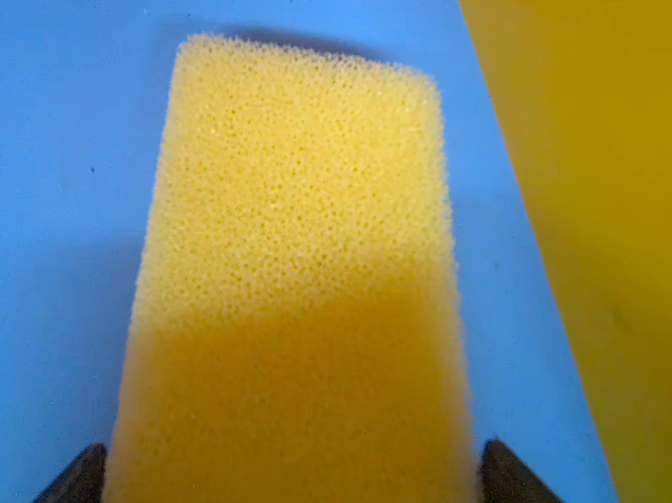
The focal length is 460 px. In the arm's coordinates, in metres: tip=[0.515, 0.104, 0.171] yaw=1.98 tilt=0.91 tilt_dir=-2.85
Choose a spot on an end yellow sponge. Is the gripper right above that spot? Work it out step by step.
End yellow sponge: pixel (294, 235)
Going straight down, the gripper lands at: (283, 469)
Offset right in the picture ≈ 0.000 m
Offset up in the picture ≈ 0.042 m
Picture right, in the arm's axes = (cos(yaw), sin(yaw)) = (cos(1.98), sin(1.98)) = (-0.398, 0.917)
Picture up, in the arm's axes = (-sin(yaw), cos(yaw)) = (-0.917, -0.398)
Move = offset right × picture right + offset up × picture up = 0.000 × (-0.398, 0.917) + 0.042 × (-0.917, -0.398) = (-0.039, -0.017) m
New position = tip + move = (0.515, 0.104) + (-0.039, -0.017) = (0.476, 0.087) m
Length of the move = √((-0.039)² + (-0.017)²) = 0.043 m
Lined up (within 0.02 m)? 0.043 ≥ 0.02, so no
